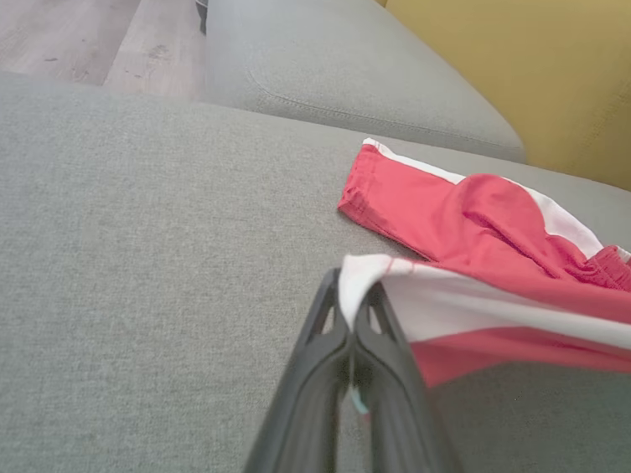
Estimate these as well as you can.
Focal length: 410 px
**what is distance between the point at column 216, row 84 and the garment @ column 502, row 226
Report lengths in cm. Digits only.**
62.5

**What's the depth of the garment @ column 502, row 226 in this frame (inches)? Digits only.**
13.0

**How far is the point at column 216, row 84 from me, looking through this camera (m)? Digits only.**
0.780

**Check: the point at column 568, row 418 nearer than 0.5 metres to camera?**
yes

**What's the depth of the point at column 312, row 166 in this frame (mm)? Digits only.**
371

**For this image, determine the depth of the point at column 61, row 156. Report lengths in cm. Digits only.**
29.7

